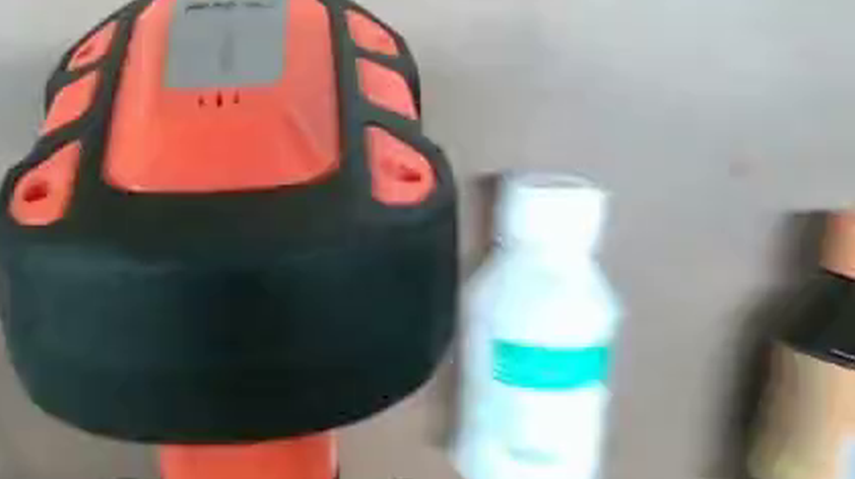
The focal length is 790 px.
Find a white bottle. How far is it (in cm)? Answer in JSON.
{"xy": [539, 301], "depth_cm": 23.1}
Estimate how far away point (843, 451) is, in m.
0.232
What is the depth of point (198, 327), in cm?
8.1
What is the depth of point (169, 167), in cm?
9.2
